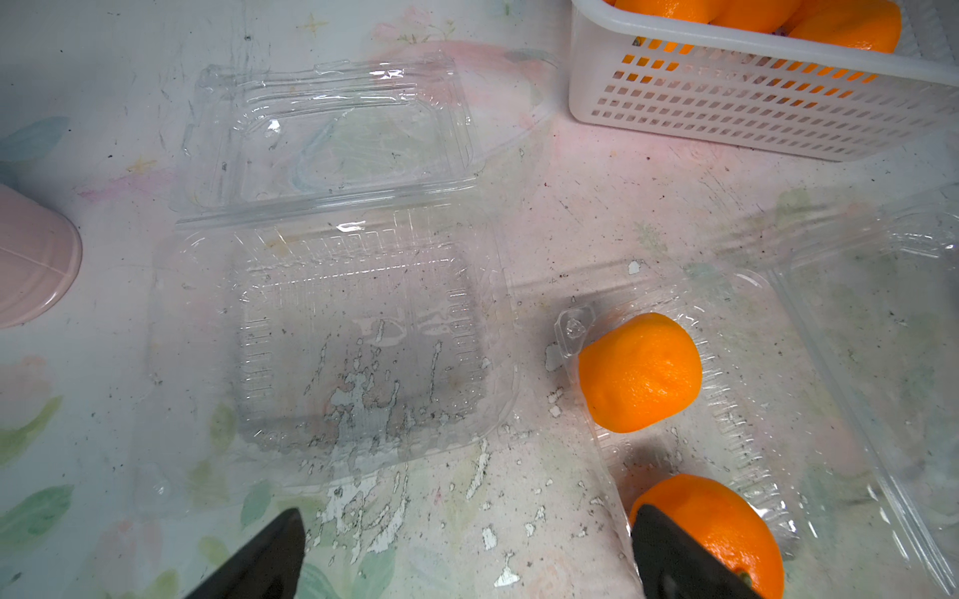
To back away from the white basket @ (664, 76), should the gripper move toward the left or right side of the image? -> left
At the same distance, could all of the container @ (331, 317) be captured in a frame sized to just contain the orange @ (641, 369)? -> no
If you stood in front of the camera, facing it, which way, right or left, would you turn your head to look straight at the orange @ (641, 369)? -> left
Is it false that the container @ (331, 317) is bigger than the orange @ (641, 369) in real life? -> no
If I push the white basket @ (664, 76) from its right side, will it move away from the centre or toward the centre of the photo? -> toward the centre
